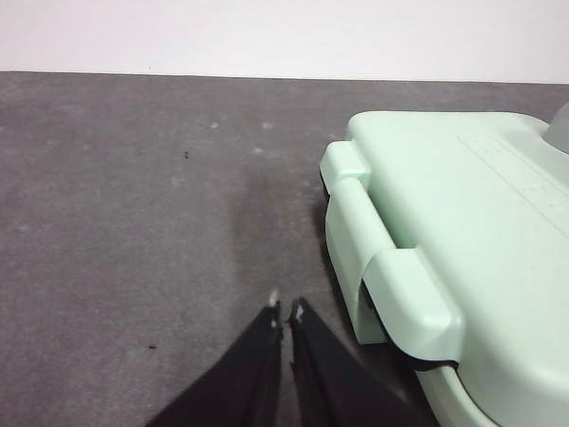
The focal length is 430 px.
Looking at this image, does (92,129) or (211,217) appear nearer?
(211,217)

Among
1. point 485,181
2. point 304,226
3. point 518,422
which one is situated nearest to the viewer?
point 518,422

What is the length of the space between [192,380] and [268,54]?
1.828ft

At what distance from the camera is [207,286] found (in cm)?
29.2

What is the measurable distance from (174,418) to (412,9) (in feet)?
2.386

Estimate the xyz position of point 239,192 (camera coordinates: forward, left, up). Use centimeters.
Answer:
(39.5, 4.1, 1.9)

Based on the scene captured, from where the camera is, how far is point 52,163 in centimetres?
41.6

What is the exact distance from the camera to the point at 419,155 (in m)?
0.281

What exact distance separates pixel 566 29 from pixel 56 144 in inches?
31.41

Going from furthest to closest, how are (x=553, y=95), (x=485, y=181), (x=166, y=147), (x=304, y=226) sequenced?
(x=553, y=95) → (x=166, y=147) → (x=304, y=226) → (x=485, y=181)

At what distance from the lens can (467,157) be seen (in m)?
0.282

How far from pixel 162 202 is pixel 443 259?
251 mm

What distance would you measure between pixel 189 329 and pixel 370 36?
582 mm

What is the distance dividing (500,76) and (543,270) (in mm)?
676

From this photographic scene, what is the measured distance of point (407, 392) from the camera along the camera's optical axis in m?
0.235

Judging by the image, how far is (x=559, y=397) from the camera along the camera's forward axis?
0.494 ft

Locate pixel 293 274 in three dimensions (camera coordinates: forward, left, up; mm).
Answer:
(307, -6, -43)

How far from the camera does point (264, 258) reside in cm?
32.1

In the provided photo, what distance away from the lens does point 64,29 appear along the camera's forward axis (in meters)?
0.608

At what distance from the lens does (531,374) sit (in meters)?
0.154

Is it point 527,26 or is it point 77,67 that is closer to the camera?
point 77,67

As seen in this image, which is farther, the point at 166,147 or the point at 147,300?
the point at 166,147

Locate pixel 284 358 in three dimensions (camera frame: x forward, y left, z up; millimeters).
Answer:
(248, 0, -83)
